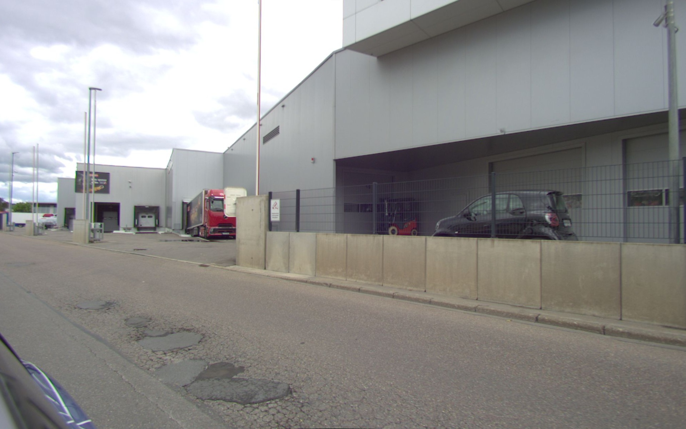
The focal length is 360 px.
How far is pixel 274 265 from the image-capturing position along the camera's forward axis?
9.76 meters

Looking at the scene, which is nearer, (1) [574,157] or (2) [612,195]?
(2) [612,195]

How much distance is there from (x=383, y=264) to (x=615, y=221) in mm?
9358

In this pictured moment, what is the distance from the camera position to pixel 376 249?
7.63m

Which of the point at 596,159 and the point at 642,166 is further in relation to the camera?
the point at 596,159

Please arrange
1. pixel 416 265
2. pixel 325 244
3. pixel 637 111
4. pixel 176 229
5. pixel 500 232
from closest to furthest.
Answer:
1. pixel 500 232
2. pixel 416 265
3. pixel 325 244
4. pixel 637 111
5. pixel 176 229

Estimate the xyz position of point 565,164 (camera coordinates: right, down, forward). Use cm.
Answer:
(870, -179, 1361)

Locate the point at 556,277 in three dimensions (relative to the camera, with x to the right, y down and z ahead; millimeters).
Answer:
(3335, 955, 5421)

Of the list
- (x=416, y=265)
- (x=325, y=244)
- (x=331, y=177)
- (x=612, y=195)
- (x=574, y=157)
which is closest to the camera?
(x=416, y=265)

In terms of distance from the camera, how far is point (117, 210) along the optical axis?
5910 cm

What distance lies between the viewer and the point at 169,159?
45.6 metres

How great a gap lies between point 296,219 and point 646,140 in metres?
11.4

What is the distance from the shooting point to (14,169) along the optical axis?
147 ft

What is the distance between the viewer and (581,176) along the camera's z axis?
42.9ft

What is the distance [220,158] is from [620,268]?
1686 inches

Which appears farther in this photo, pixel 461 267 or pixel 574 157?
pixel 574 157

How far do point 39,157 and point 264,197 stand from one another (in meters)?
34.5

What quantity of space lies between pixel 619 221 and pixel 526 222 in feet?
25.0

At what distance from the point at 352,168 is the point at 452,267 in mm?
13842

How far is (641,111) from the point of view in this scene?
9.99 metres

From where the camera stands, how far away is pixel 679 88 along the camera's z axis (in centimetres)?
470

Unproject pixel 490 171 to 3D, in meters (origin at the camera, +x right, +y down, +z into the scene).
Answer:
(7.01, -1.88, 16.36)

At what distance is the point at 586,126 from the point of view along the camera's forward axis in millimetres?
12653
